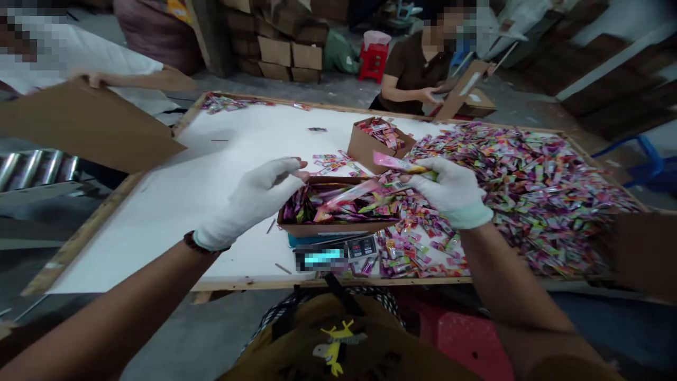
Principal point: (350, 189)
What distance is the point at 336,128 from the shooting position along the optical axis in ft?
3.100

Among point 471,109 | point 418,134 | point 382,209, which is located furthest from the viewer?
point 471,109

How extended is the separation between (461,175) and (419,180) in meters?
0.050

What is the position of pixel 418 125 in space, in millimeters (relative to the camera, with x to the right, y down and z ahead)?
(454, -564, 1124)

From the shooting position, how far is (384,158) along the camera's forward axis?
22.4cm

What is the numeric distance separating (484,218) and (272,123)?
1049 mm

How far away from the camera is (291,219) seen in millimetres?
348

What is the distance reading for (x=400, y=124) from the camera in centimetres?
112.4

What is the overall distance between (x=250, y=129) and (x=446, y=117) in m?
1.135

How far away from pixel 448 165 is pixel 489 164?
2.335 ft

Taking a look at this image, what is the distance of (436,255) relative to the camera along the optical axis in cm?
66.1

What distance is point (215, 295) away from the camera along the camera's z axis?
523mm

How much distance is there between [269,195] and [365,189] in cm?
14.4

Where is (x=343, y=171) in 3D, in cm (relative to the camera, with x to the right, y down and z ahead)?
(-3.4, -10.9, 80.9)

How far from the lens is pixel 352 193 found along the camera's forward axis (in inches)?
11.04

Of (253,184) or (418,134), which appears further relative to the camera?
(418,134)

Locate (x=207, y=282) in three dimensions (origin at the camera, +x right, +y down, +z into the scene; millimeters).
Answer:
(-440, 380, 514)

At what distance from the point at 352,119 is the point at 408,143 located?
0.481 metres

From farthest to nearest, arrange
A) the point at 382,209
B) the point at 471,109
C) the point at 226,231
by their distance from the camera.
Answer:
1. the point at 471,109
2. the point at 382,209
3. the point at 226,231

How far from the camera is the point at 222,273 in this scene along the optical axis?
1.741 ft

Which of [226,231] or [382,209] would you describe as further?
[382,209]

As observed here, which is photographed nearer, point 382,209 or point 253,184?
point 253,184

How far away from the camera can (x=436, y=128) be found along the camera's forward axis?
1120 mm
